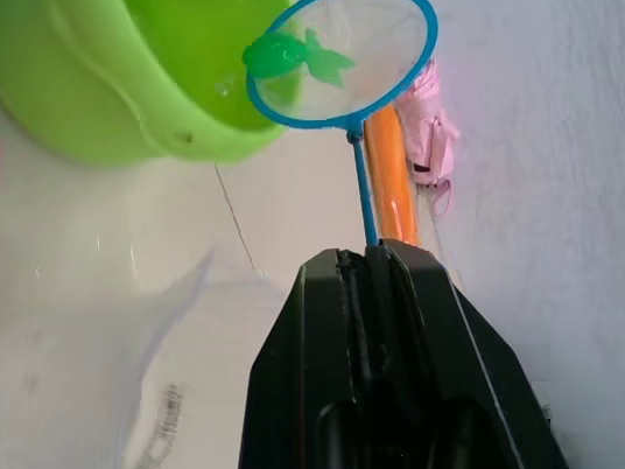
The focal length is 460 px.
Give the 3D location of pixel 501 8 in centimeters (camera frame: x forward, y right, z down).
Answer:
(61.0, 25.5, -30.4)

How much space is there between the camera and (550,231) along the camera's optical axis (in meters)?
0.69

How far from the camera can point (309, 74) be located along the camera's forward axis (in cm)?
17.4

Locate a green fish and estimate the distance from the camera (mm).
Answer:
[297, 56], 177 mm

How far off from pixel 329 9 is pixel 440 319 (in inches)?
6.16

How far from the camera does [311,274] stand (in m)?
0.07

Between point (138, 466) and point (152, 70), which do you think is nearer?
point (152, 70)

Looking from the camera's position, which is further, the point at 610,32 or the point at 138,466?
the point at 610,32

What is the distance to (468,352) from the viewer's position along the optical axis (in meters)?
0.06

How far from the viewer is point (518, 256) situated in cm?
72.0

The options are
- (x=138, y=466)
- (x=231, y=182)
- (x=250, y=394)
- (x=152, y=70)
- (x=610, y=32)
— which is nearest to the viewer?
(x=250, y=394)

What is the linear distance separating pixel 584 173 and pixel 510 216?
11.9 centimetres

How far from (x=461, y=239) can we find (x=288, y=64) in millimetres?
629

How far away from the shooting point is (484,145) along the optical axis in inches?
26.79

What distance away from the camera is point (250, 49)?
178 millimetres

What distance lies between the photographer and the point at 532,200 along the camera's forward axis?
2.216 ft

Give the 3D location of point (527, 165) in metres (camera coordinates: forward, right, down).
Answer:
(0.662, 0.317, -0.102)

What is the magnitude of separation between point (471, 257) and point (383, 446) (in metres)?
0.73
